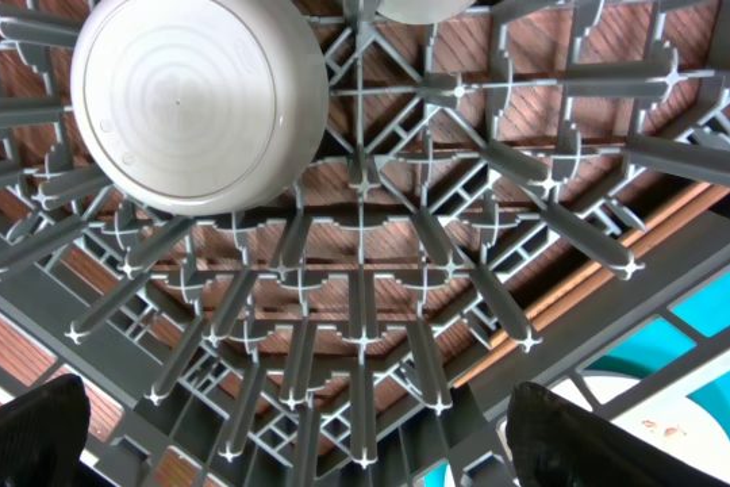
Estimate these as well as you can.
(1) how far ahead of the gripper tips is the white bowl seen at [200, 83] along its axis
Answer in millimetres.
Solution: Approximately 113 millimetres
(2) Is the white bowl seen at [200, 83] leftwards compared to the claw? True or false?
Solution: True
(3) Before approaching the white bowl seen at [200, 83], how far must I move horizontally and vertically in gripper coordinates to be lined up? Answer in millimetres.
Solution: 39 millimetres to the left and 53 millimetres up
